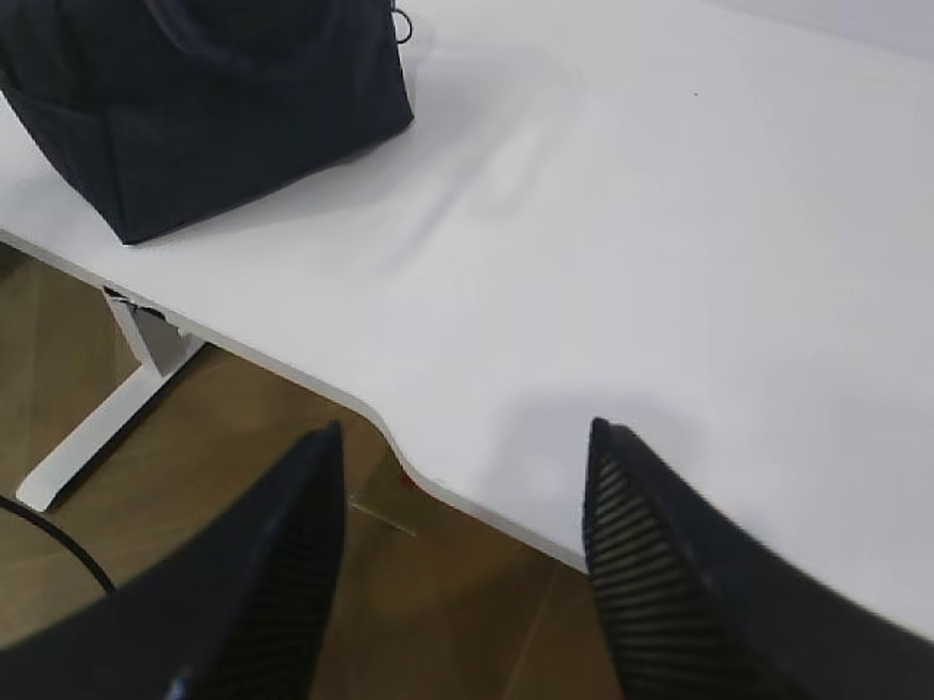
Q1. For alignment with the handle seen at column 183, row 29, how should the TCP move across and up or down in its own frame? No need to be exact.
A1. The move is 13 centimetres left and 6 centimetres up.

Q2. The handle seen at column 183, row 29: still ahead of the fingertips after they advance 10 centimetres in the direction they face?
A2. Yes.

